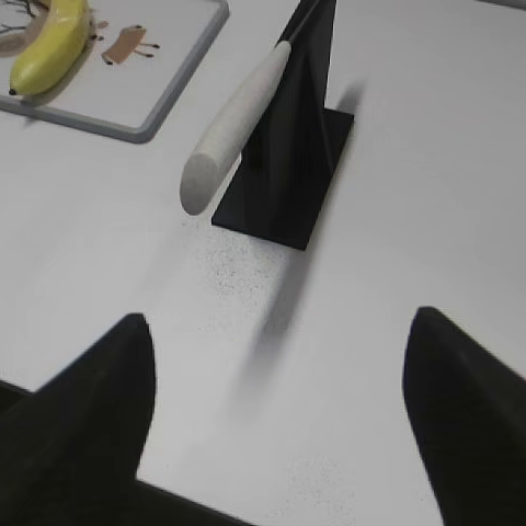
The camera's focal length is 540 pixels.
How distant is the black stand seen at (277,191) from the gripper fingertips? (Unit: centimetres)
28.0cm
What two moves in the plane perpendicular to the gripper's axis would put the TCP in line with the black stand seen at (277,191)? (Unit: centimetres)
right 0.1cm, down 5.5cm
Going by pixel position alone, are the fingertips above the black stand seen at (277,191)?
no
